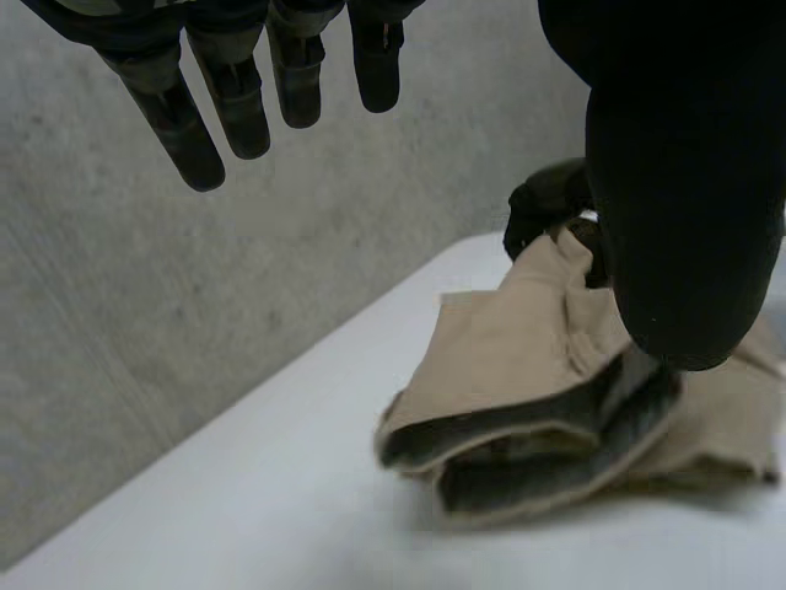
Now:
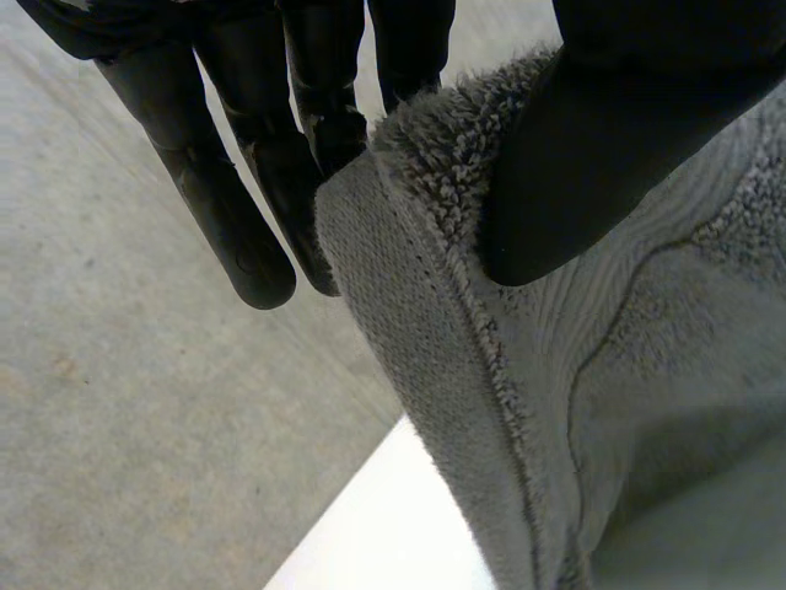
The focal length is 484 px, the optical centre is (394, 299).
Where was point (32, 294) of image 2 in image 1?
out of view
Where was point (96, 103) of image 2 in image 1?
out of view
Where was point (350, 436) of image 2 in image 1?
[107, 454]
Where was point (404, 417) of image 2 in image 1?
[187, 442]
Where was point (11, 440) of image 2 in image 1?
out of view
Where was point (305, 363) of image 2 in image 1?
[70, 349]
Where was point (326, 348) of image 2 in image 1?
[106, 337]
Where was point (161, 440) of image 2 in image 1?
out of view
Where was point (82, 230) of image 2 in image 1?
out of view
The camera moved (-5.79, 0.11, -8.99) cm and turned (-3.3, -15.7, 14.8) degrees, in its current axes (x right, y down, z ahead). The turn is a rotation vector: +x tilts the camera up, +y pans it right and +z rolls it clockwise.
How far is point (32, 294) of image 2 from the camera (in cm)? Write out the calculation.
Same point in image 1: out of view, so can't triangulate
Depth by eye: about 61.9 cm
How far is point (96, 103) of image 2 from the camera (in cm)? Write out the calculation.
Same point in image 1: out of view, so can't triangulate
Depth by eye: about 67.1 cm
